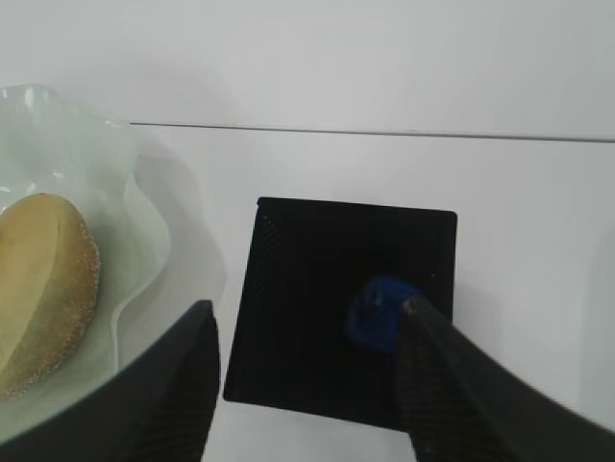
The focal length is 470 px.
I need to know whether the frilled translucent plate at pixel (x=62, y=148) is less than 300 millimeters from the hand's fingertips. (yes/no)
Yes

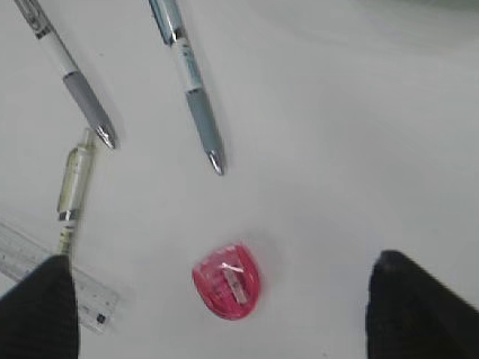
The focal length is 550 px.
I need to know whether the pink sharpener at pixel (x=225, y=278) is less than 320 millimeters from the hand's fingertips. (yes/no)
Yes

